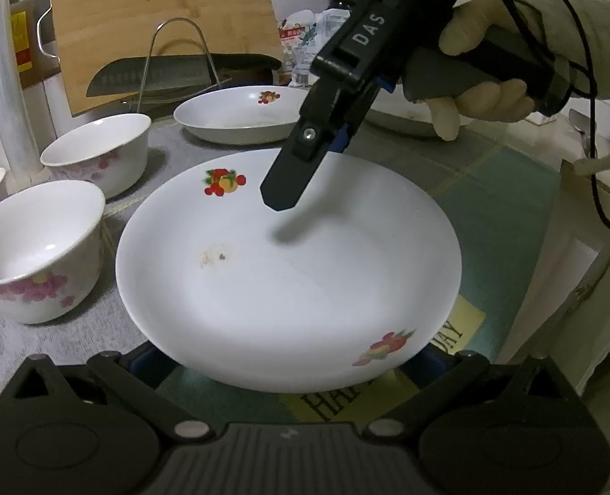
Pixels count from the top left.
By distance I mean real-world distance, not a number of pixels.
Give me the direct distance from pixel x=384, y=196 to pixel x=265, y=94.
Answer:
approx. 11.8 inches
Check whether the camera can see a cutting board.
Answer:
yes
